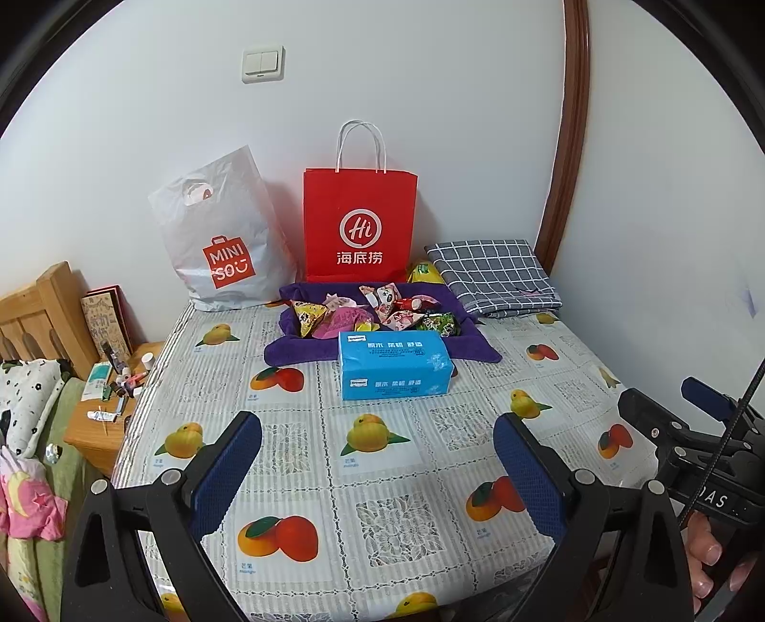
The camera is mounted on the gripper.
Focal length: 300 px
In the camera's frame, with x right, y down, z forward, what is the (x, y, z) position of the shiny snack packets in m?
=> (0.011, -0.045, 0.569)
